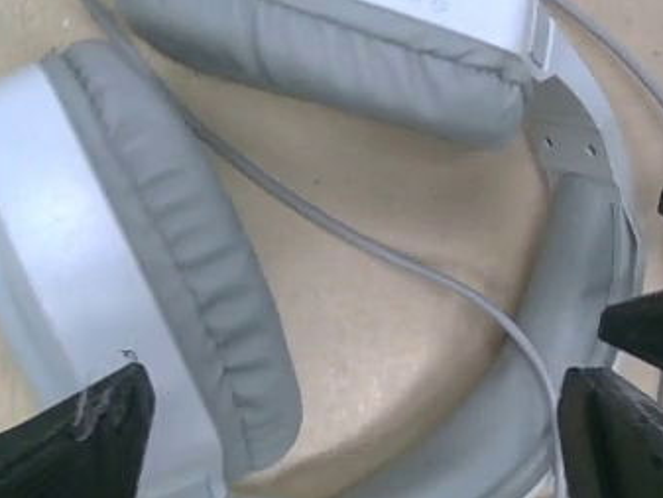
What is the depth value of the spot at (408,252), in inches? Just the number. 11.8
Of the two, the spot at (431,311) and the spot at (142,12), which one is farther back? spot at (431,311)
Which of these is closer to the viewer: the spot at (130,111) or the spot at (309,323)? spot at (130,111)
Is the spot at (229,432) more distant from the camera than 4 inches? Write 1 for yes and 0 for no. 1
